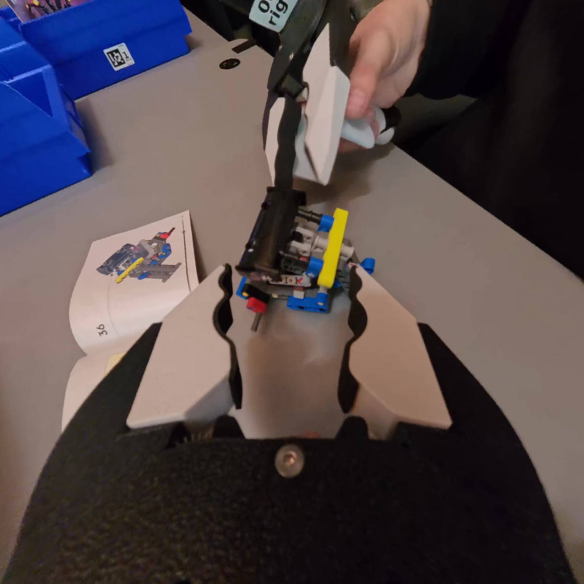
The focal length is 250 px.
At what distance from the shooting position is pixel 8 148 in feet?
0.809

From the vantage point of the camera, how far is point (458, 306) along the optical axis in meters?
0.188

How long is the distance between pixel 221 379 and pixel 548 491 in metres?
0.195

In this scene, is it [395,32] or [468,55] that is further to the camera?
[468,55]

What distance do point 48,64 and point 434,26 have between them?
1.603 ft

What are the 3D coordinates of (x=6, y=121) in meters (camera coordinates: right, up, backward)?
(-0.269, 0.160, -0.231)

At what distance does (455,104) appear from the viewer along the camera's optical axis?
318mm

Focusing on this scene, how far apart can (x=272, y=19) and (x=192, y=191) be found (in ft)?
0.536

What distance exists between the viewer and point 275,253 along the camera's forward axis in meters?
0.138

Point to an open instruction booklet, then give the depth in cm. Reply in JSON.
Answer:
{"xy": [136, 278], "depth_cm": 21.0}

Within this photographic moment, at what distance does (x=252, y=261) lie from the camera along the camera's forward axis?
137 millimetres

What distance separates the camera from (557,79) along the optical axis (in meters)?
0.177

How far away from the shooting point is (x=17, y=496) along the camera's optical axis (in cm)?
16.1

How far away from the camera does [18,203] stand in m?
0.289

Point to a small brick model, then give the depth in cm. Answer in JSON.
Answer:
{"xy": [300, 259], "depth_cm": 14.1}

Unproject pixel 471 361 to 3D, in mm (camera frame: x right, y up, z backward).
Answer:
(124, -48, -169)

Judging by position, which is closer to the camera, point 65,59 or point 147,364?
point 147,364

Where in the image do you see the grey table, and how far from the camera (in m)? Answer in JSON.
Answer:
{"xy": [442, 252], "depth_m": 0.209}

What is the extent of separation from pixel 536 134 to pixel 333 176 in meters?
0.164

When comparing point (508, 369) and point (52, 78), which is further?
point (52, 78)
